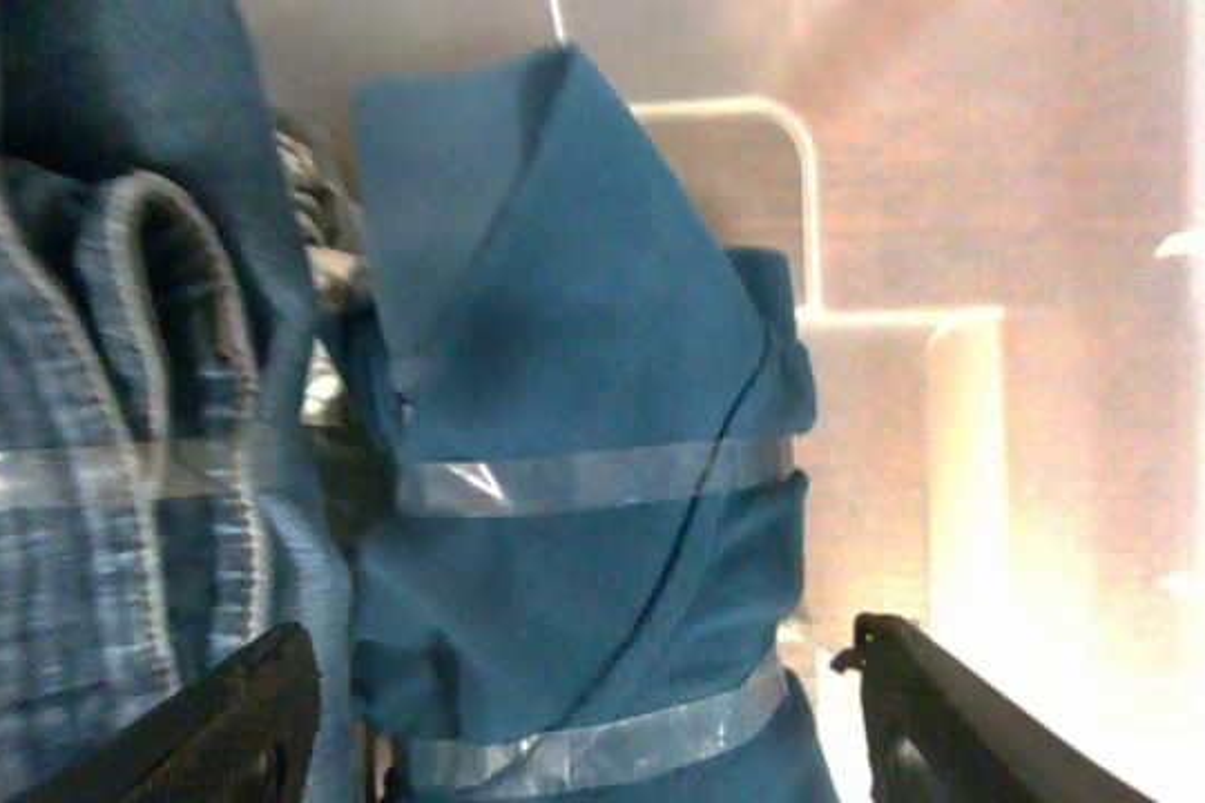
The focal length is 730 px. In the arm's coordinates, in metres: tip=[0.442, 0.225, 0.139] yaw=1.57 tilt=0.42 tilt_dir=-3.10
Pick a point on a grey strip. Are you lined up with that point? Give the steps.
Grey strip: at (590, 480)
Going straight down, the gripper lands at: (562, 552)
Error right in the image: about 0.006 m
Error up in the image: about 0.016 m
Image right, in the arm's axes = (cos(yaw), sin(yaw)) = (cos(1.57), sin(1.57)) = (0.001, 1.000)
Image up, in the arm's axes = (-sin(yaw), cos(yaw)) = (-1.000, 0.001)
Move = error right * image right + error up * image up = 0.006 * (0.001, 1.000) + 0.016 * (-1.000, 0.001) = (-0.016, 0.006) m
New position = tip + move = (0.442, 0.225) + (-0.016, 0.006) = (0.426, 0.231) m
Length of the move = sqrt((-0.016)^2 + 0.006^2) = 0.017 m
Lined up (within 0.02 m)? 0.017 < 0.02, so yes
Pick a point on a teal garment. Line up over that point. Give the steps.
Teal garment: at (570, 333)
Going straight down, the gripper lands at: (562, 552)
Error right in the image: about 0.001 m
Error up in the image: about 0.049 m
Image right, in the arm's axes = (cos(yaw), sin(yaw)) = (cos(1.57), sin(1.57)) = (0.001, 1.000)
Image up, in the arm's axes = (-sin(yaw), cos(yaw)) = (-1.000, 0.001)
Move = error right * image right + error up * image up = 0.001 * (0.001, 1.000) + 0.049 * (-1.000, 0.001) = (-0.049, 0.001) m
New position = tip + move = (0.442, 0.225) + (-0.049, 0.001) = (0.393, 0.226) m
Length of the move = sqrt((-0.049)^2 + 0.001^2) = 0.049 m
Lined up before the move (within 0.02 m)? 0.049 >= 0.02, so no
